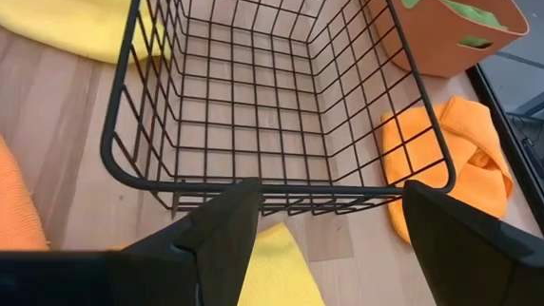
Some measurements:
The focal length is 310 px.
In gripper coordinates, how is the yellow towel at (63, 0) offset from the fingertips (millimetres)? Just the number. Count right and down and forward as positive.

-230, -74, +207

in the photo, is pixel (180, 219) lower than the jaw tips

yes

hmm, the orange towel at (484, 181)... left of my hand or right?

right

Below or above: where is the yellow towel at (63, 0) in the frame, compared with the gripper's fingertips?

above

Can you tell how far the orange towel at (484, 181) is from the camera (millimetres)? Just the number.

359

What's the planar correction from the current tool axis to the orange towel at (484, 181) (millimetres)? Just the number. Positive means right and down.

+199, +120

